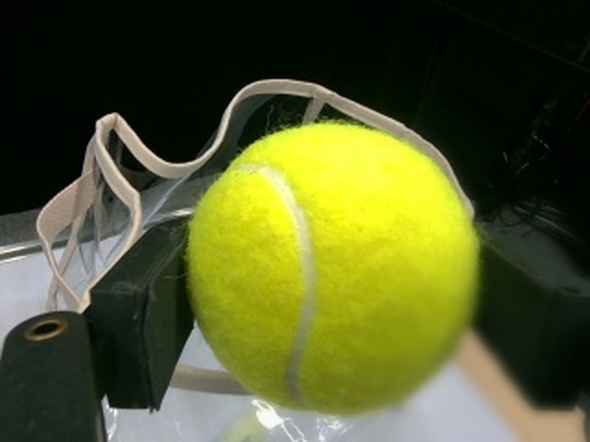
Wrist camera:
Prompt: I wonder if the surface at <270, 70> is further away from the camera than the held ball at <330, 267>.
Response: Yes

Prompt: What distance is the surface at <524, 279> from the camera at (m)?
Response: About 0.073 metres

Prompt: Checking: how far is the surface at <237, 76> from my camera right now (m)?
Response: About 1.170 metres

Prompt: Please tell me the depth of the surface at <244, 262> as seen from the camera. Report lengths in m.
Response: About 0.060 metres

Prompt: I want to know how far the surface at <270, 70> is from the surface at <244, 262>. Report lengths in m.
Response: About 1.223 metres

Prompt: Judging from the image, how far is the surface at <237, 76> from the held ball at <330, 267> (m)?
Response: About 1.208 metres

